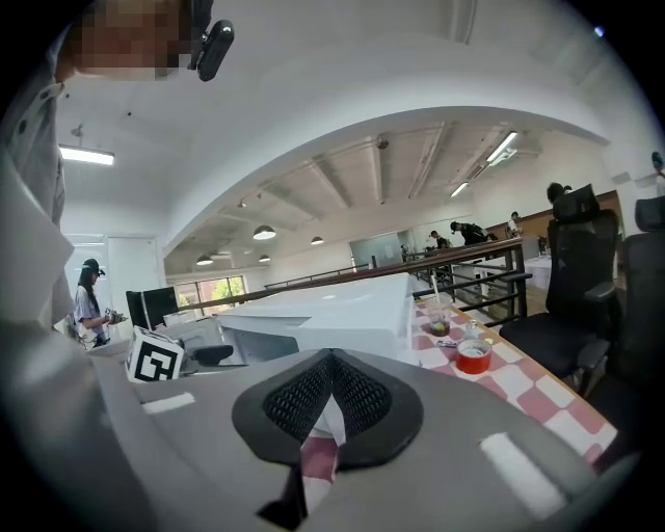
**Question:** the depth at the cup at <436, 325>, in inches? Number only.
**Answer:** 18.6

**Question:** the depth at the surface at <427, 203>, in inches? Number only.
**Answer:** 191.8

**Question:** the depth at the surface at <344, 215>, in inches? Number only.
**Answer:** 226.2

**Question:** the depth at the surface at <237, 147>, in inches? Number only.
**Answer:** 52.6

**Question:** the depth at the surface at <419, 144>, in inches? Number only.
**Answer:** 112.8

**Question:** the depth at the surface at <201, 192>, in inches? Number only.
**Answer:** 61.4

